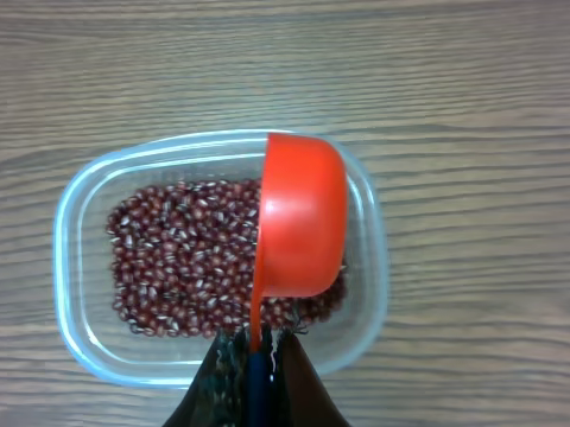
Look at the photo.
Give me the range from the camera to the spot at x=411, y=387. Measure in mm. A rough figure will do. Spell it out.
Two hundred forty-five millimetres.
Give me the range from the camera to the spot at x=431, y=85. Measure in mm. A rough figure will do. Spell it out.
Two hundred sixty-one millimetres.
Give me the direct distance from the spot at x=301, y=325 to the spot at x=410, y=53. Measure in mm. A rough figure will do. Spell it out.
One hundred ninety-three millimetres.
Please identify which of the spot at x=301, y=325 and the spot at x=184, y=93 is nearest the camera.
The spot at x=301, y=325.
